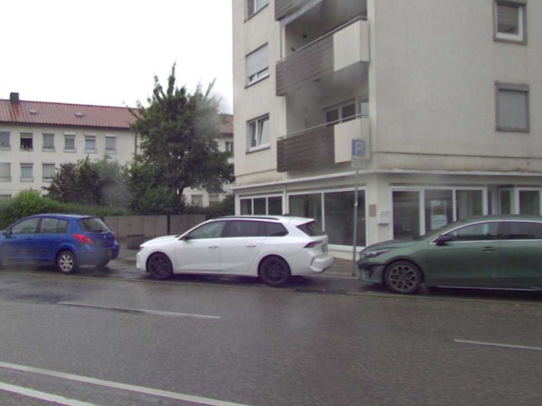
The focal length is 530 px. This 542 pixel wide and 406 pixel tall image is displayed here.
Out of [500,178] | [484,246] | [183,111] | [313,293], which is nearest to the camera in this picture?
[484,246]

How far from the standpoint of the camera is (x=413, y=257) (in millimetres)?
10319

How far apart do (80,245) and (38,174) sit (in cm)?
3394

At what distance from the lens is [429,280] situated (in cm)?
1023

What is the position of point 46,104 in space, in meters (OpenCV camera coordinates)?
(-21.49, -9.22, 47.53)

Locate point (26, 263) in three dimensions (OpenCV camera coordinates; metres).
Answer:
(-6.54, 1.59, 13.22)

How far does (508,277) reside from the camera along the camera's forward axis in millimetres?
9973

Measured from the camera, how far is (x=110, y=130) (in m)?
46.5

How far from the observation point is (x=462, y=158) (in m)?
17.2

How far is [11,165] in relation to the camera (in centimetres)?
4164

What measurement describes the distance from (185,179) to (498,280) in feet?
70.0

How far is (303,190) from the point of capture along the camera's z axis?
18.9m

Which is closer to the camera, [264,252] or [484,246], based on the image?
[484,246]

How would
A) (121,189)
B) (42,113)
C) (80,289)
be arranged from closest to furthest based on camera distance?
1. (80,289)
2. (121,189)
3. (42,113)

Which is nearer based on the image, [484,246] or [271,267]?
[484,246]

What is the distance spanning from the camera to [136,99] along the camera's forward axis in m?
30.8

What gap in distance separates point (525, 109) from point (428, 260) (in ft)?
34.5

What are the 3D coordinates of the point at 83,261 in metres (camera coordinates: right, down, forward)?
(-4.73, 1.45, 12.74)

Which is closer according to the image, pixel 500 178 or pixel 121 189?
pixel 500 178

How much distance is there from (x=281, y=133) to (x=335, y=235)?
299 inches

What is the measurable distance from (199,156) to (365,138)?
1717 centimetres

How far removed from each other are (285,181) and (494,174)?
663cm

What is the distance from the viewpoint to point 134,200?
27965mm
